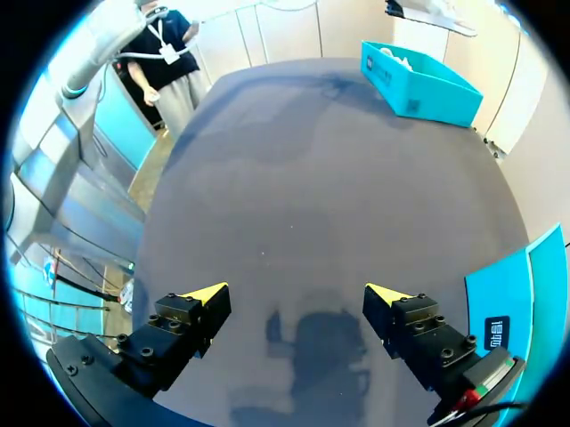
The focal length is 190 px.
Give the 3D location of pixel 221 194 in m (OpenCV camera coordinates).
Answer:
(-0.146, -0.047, 0.337)

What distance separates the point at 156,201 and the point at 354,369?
52.0 cm

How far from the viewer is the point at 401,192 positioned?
29.3 centimetres

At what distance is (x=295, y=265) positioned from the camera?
263mm

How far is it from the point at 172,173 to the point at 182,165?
0.035m

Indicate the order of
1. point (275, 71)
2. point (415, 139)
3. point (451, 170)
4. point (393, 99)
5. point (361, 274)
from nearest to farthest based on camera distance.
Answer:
point (361, 274) < point (451, 170) < point (415, 139) < point (393, 99) < point (275, 71)

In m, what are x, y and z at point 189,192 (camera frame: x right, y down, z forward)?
(-0.233, -0.057, 0.353)

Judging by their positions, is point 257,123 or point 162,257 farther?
point 257,123

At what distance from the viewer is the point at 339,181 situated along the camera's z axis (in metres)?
0.316

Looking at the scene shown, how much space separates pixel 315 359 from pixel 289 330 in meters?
0.057

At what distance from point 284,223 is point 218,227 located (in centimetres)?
11.8

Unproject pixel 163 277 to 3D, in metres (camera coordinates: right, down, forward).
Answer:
(-0.253, 0.111, 0.275)

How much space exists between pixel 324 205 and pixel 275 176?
0.108 m

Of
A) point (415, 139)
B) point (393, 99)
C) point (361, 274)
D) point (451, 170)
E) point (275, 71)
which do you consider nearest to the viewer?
point (361, 274)

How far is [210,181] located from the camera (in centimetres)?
35.7

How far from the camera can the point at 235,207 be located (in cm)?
31.9

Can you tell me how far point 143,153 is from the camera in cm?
177.9

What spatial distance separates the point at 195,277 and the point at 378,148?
42.4cm

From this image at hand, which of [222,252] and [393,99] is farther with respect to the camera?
[393,99]

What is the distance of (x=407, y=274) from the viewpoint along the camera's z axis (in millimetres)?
234

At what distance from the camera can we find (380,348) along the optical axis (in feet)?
0.637

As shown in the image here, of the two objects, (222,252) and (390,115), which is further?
(390,115)

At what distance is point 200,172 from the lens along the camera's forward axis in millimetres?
375
